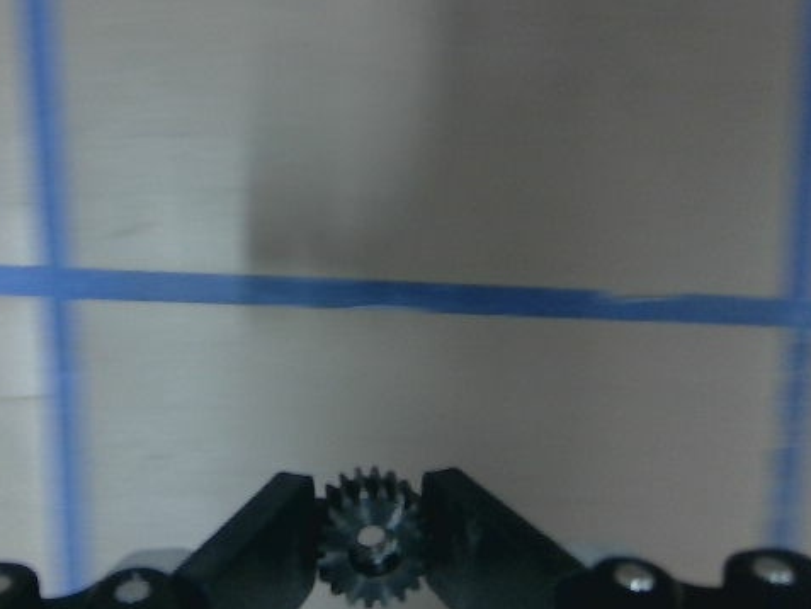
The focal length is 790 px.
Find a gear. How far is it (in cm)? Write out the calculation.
Position in the image: (373, 538)
Edge pixels: (322, 537), (422, 537)
Size in pixels = 422 - 322 = 100 px
True size ≈ 1.7 cm
Distance from the camera = focal length × true size / size in pixels = 790 × 1.7 / 100 = 13.4 cm
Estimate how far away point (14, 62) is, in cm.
24.4
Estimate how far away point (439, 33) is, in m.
0.243
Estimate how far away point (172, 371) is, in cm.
25.9
